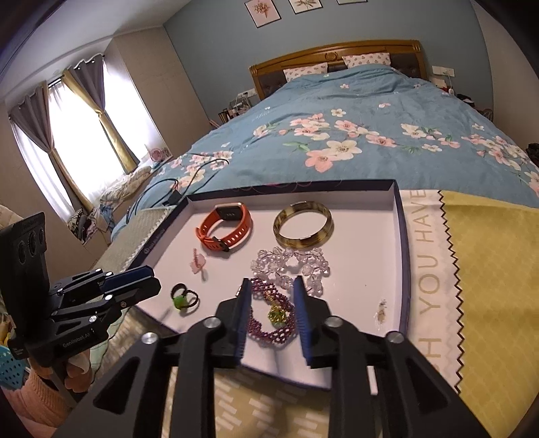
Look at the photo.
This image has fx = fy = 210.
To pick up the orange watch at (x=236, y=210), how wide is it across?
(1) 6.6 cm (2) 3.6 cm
1
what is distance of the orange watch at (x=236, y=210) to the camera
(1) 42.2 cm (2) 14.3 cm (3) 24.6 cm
3
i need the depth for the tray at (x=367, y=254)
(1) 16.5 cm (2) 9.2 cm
1
